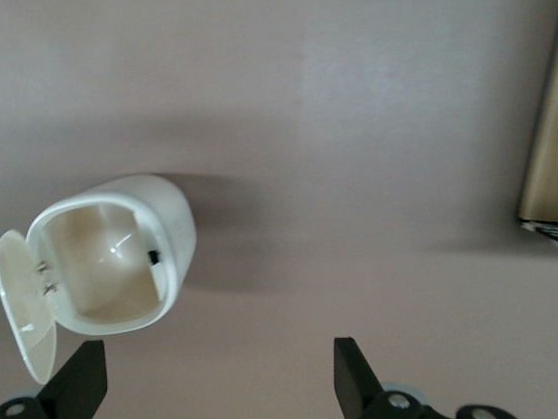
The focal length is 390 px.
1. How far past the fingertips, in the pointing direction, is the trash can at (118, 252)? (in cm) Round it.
Roughly 27 cm.
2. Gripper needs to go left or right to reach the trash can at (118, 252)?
Going by the photo, left.
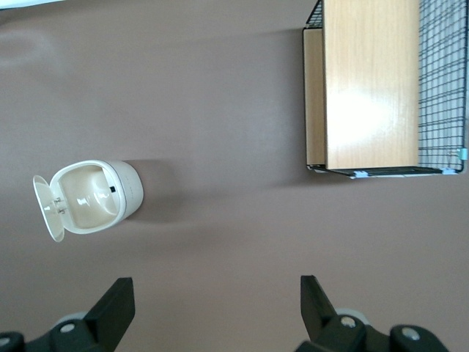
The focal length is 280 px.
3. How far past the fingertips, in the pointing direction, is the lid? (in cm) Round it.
Roughly 29 cm.
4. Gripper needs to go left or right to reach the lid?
Going by the photo, left.
